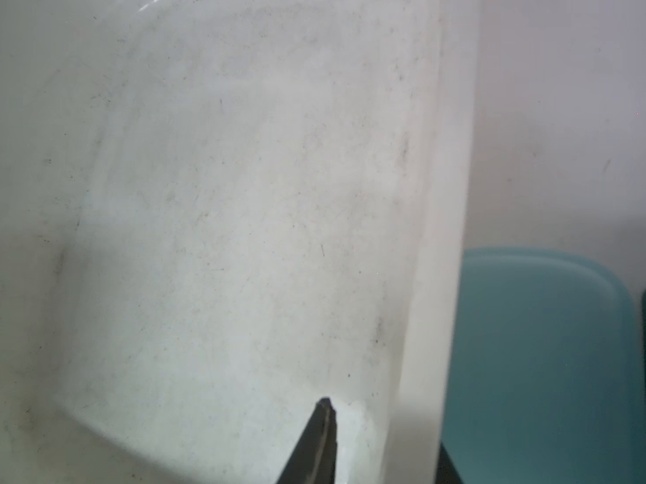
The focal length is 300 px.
| sensor-to-surface at (464,275) distance | 4.8 inches |
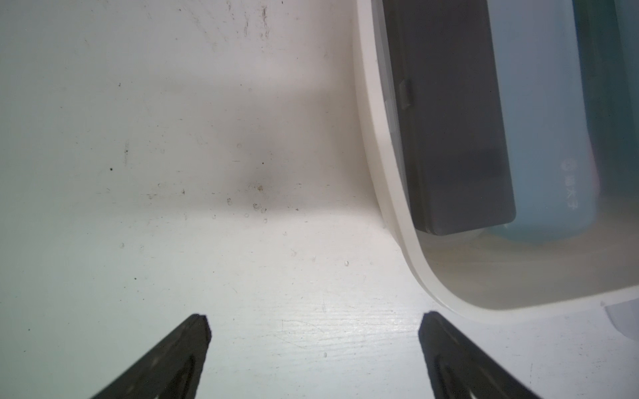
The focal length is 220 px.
| sensor-to-surface at (467,345) distance | 2.8 inches |
